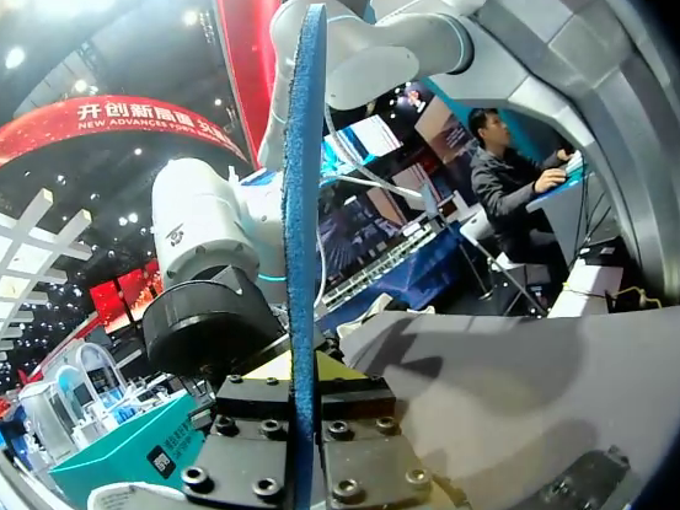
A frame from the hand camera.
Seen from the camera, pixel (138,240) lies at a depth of 501 cm.
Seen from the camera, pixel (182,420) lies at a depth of 41 cm.
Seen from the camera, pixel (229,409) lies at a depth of 7 cm.
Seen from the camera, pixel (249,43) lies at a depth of 299 cm.
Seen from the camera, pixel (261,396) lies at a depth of 7 cm.
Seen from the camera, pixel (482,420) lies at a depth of 19 cm.
